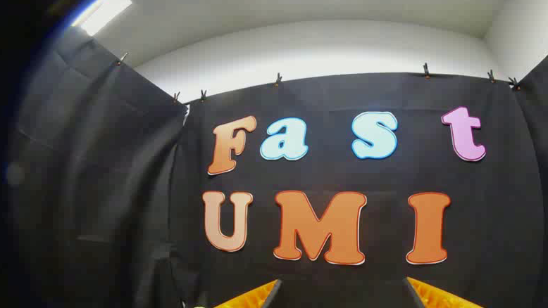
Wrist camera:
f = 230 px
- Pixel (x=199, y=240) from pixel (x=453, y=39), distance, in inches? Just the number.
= 111.3
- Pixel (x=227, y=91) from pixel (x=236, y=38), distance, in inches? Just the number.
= 54.6
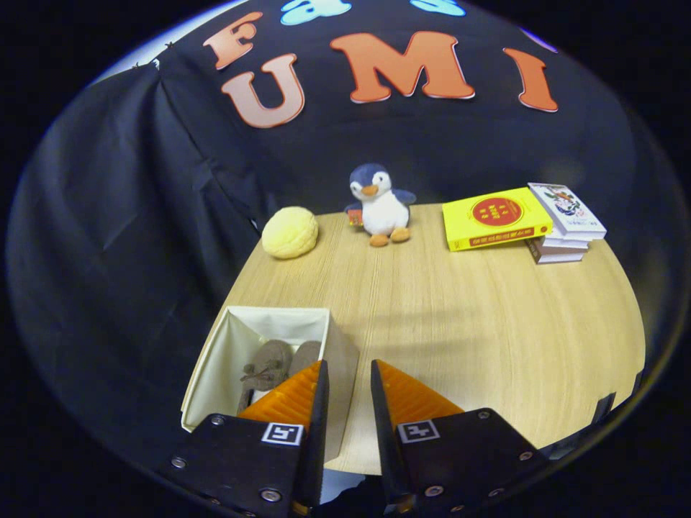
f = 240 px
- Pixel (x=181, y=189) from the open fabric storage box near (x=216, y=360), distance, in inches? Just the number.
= 33.3
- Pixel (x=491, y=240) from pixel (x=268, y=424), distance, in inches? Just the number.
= 21.6
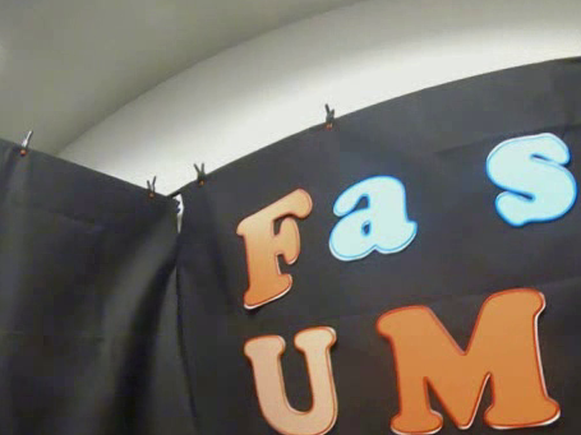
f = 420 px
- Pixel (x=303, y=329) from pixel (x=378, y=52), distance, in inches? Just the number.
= 59.9
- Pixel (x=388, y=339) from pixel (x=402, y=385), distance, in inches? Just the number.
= 4.8
